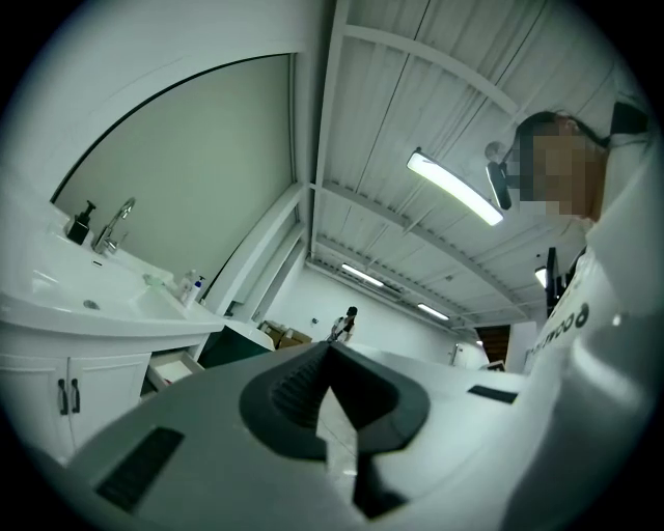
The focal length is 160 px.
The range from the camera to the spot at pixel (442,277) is 2.81 m.
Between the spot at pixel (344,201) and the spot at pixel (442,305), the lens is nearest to the spot at pixel (344,201).
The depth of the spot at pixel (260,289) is 2.41 m.
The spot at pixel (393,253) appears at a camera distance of 3.00 m.
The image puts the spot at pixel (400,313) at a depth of 4.40 m.
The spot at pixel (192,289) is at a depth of 0.61 m.
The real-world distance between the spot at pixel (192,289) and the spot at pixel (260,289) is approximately 1.88 m.
